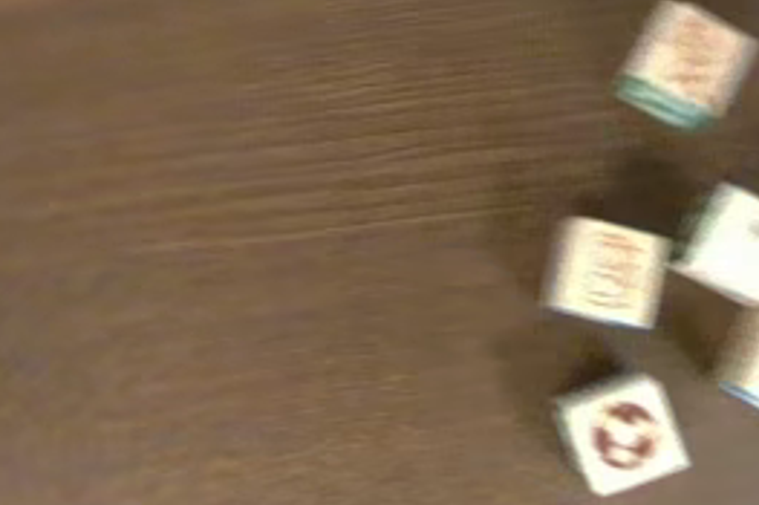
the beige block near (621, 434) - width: 35 millimeters
